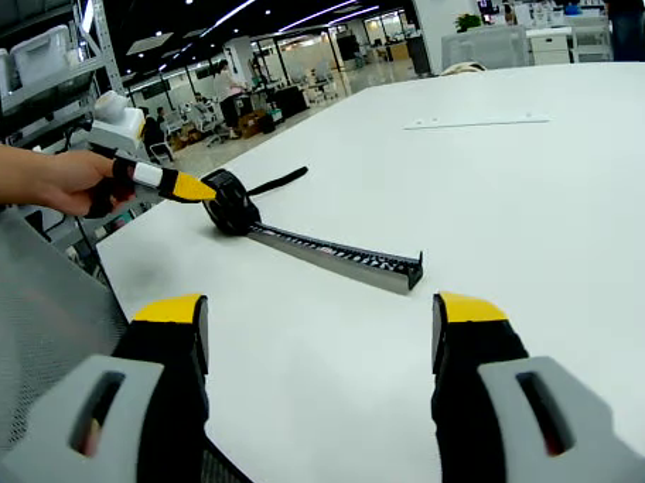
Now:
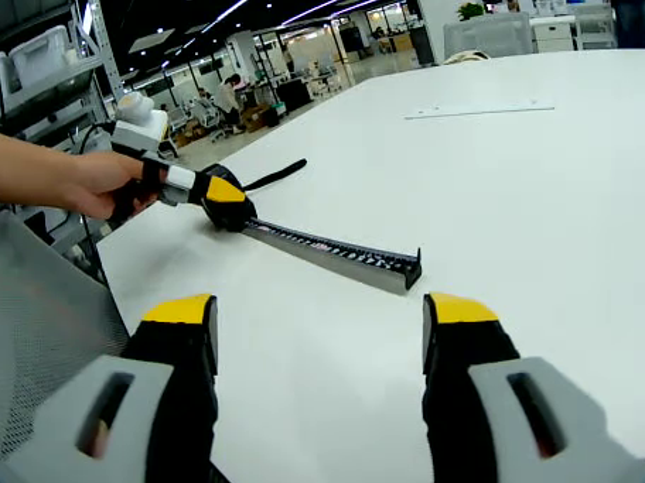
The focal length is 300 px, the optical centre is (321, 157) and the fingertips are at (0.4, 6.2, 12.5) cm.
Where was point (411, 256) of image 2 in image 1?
[413, 259]
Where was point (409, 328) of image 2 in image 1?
[411, 328]
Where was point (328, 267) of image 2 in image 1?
[331, 269]
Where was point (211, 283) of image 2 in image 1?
[212, 284]
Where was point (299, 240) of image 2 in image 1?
[304, 244]
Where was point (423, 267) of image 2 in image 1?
[424, 269]
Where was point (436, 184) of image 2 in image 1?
[435, 192]
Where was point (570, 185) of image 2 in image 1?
[565, 194]
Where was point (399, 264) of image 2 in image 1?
[402, 266]
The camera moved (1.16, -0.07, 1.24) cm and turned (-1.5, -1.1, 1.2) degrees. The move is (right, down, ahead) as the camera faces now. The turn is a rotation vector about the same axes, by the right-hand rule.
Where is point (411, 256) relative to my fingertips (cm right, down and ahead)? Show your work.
In image 1: (413, 259)
Lens distortion: small
With the camera's turn undone = (413, 259) rotated by (1.5, 1.1, -1.2) degrees = (421, 249)
Disparity in x = 421 - 411 = 10 px
Pixels from centre = 421 - 321 = 100 px
Depth = (focal length · move right - pixels from centre · move ahead) / disparity = (300 · 1.16 - 100 · 1.24) / 10 = (348 - 124) / 10 = 224 / 10 = 22.4 cm
Right of the camera ≈ 7.2 cm
Down from the camera ≈ 8.0 cm
Offset = (right, down, depth) - fingertips = (7.2, 8.0, 22.4) - (0.4, 6.2, 12.5) = (6.8, 1.8, 9.9) cm
If I closed now, would that point be between the fingertips? no
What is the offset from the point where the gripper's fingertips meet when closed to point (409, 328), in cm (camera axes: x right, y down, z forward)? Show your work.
In image 1: (411, 328)
Lens distortion: too large to triangulate
Depth by eye ≈ 16.9 cm
Right of the camera ≈ 5.8 cm
Down from the camera ≈ 11.3 cm
Offset = (right, down, depth) - fingertips = (5.8, 11.3, 16.9) - (0.4, 6.2, 12.5) = (5.4, 5.1, 4.4) cm
If I closed now, would that point be between the fingertips? no
